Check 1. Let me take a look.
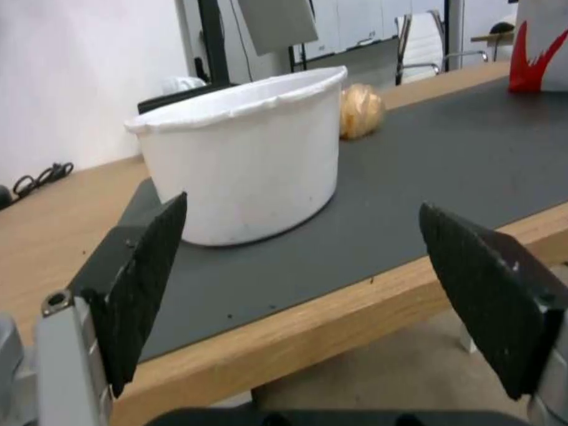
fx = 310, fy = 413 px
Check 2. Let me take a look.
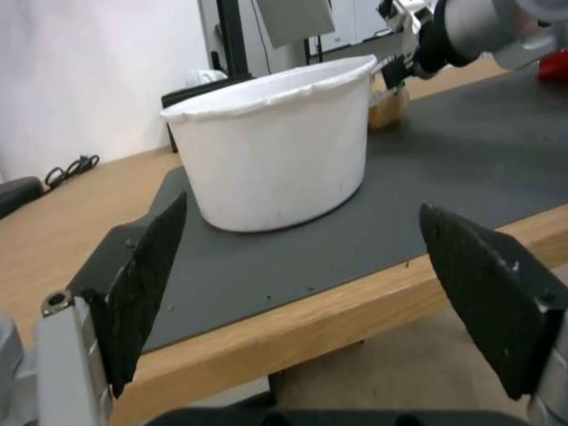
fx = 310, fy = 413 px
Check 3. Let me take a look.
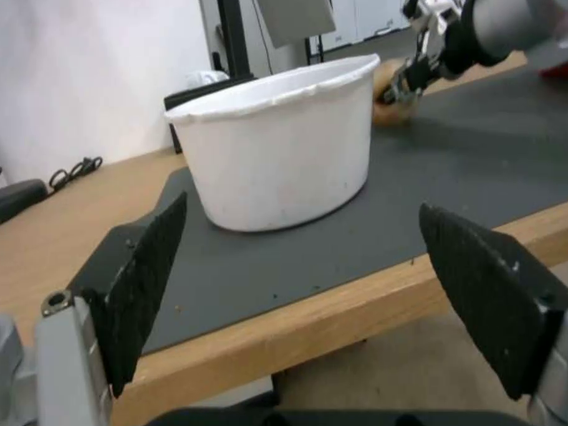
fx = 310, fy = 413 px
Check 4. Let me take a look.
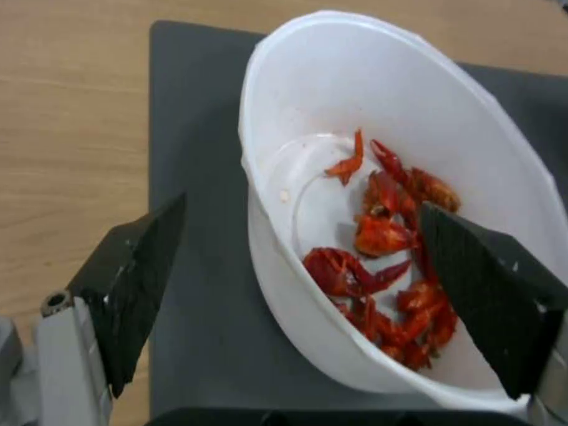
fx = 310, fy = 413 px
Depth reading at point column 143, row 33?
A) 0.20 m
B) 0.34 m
B
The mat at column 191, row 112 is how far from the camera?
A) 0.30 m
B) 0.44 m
A
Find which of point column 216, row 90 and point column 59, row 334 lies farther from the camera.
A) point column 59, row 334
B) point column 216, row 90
B
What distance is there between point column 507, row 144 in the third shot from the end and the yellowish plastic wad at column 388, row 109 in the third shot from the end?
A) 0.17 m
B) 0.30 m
A
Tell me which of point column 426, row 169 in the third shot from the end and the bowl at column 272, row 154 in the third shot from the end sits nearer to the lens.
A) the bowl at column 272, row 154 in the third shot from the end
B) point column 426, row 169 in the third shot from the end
A
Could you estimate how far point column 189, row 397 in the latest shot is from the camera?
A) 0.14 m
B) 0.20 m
B
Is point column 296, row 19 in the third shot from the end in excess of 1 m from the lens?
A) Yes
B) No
A
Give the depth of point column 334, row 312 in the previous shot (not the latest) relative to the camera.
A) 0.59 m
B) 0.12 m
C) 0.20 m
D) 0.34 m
C
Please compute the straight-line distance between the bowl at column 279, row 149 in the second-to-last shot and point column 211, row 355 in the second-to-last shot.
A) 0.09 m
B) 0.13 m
B
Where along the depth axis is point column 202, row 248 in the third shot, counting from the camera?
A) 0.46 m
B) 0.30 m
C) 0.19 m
B
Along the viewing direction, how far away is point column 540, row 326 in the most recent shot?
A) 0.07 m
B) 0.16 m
A
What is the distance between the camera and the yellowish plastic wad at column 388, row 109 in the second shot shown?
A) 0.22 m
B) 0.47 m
B
